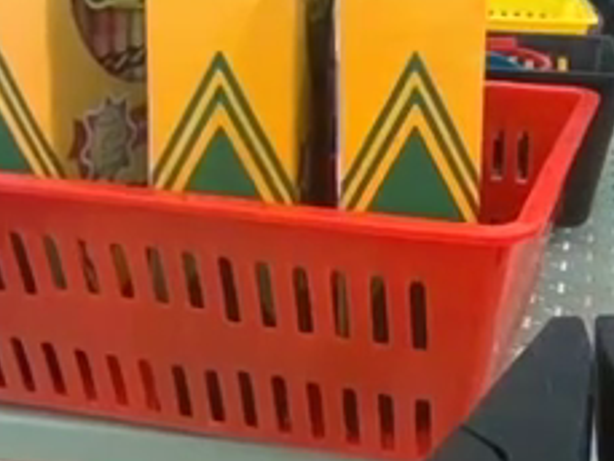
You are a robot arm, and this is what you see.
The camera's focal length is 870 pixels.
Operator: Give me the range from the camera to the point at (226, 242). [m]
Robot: roughly 0.161 meters
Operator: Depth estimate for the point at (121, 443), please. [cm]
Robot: roughly 19.9 centimeters
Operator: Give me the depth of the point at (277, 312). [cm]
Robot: roughly 16.6 centimeters
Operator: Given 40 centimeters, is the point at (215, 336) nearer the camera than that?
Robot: yes
